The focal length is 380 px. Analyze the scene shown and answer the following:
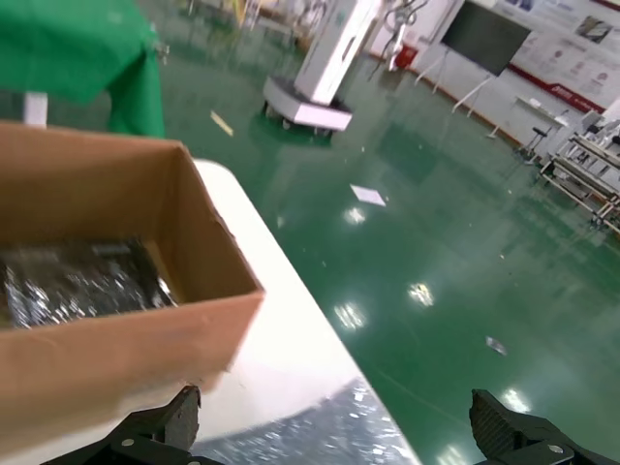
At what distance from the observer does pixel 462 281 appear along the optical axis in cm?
243.7

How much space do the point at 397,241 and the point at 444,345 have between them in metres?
0.784

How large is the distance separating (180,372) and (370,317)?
1.520 m

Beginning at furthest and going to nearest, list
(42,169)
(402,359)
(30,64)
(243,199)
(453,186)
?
(453,186) > (402,359) > (30,64) > (243,199) > (42,169)

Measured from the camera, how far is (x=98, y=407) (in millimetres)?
314

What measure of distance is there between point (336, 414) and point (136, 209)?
0.352 m

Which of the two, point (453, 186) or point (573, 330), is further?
point (453, 186)

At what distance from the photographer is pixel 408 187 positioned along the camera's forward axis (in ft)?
10.796

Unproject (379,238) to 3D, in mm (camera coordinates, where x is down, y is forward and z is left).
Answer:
(25, 2387, -422)

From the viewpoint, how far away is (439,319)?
200.6 centimetres

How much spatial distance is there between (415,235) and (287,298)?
220.0 cm

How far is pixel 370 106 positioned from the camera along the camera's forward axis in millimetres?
4832

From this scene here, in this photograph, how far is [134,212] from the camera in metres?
0.483

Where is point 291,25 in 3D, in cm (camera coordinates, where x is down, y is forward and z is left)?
(-323.3, 582.3, 32.4)

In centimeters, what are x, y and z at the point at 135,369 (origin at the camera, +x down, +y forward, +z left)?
(10.7, 30.0, 14.1)

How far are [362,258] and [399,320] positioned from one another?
0.425 m

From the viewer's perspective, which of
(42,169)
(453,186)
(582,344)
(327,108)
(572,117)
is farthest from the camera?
(572,117)

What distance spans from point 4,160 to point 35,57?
87.1 centimetres

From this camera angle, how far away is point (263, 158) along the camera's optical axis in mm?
2555

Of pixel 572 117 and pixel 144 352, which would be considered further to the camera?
pixel 572 117

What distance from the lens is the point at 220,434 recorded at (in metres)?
0.384

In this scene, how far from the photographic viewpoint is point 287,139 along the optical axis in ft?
9.785

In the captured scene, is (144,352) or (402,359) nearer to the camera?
(144,352)
